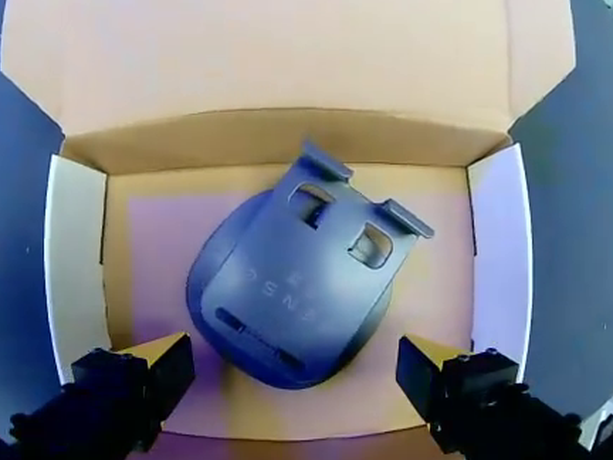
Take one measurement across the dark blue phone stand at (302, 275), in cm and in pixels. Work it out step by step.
Real size ≈ 7.8 cm
Opposite edges: (224, 220), (376, 326)
Apparent size = √((376 − 224)² + (326 − 220)²) = 185 px
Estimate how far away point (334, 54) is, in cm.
8.2
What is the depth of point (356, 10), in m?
0.075
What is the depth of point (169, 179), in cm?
12.7
